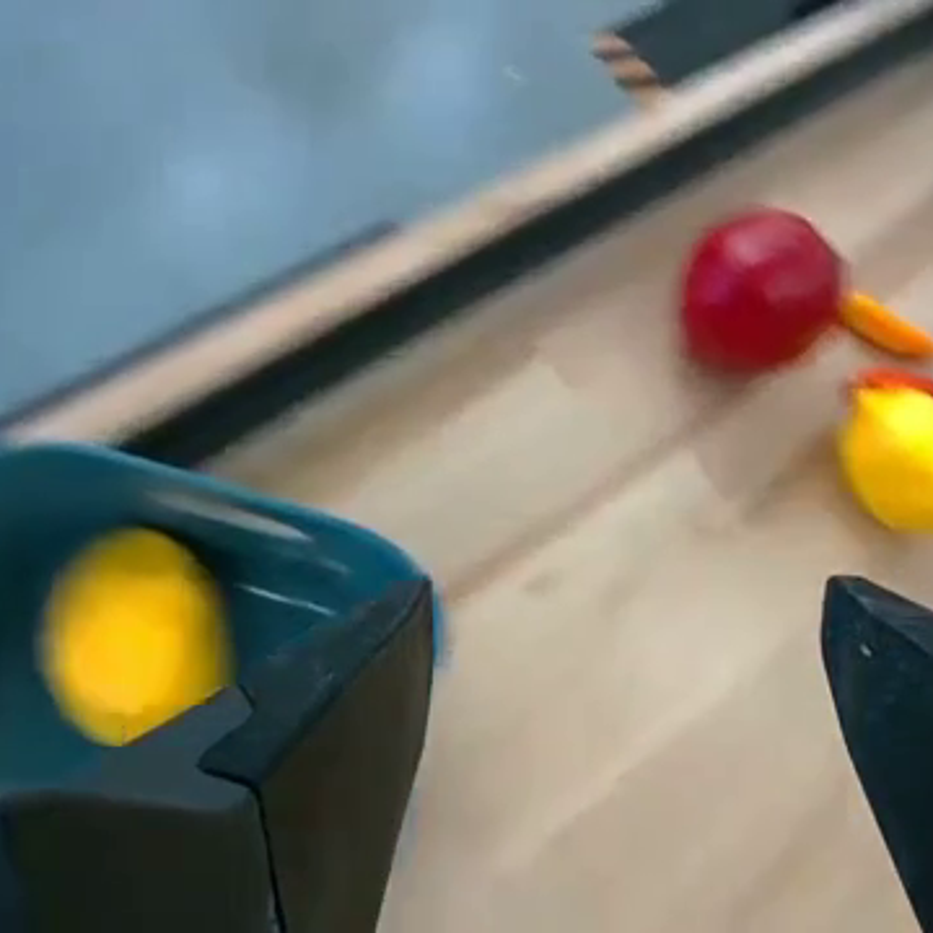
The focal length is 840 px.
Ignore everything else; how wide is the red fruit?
around 65 mm
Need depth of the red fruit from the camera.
around 326 mm
